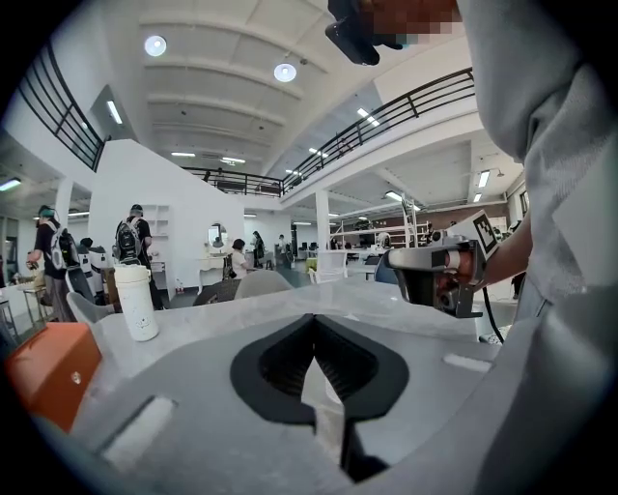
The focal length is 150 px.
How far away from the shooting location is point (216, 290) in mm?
1034

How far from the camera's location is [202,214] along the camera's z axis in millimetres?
2821

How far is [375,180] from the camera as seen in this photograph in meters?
3.727

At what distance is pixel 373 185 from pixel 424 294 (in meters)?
4.599

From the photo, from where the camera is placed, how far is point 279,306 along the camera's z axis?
19.74 inches

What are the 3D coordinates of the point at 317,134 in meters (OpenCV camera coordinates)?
(0.257, -4.863, 5.743)

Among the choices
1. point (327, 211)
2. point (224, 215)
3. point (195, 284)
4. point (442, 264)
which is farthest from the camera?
point (327, 211)

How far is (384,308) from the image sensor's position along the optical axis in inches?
16.84

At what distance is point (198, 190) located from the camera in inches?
108.32

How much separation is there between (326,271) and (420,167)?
11.020 ft

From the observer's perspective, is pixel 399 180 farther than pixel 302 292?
Yes

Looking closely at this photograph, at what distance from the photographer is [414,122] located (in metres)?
1.669

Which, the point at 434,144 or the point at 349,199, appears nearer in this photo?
the point at 434,144

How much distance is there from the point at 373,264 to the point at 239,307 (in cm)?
361.5

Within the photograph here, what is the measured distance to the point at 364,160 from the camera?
2640 millimetres

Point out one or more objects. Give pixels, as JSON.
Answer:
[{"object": "white tumbler", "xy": [137, 301]}]

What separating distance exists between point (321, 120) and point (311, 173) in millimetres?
1896

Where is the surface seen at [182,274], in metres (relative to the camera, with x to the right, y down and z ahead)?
(-2.805, 0.701, 2.502)
